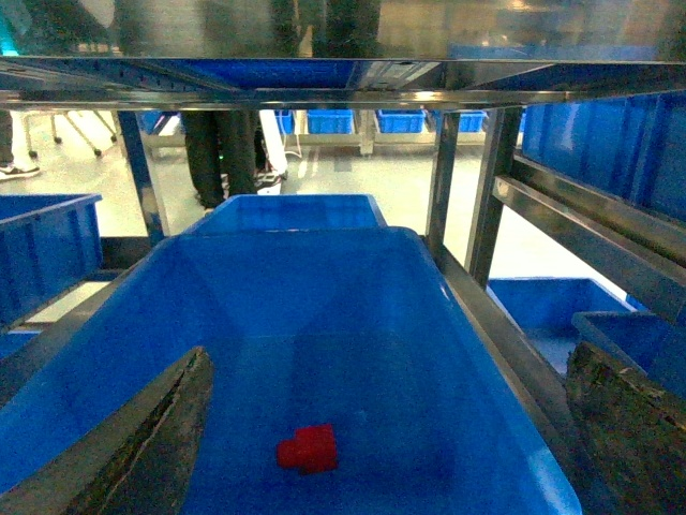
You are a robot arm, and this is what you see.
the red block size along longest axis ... 6 centimeters
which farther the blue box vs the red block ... The red block
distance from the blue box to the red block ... 19 centimeters
